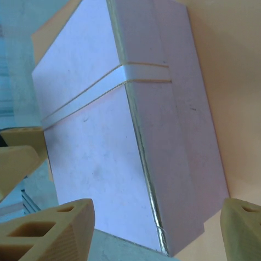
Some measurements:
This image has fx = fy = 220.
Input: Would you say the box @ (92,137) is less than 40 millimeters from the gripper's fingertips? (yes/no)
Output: No.
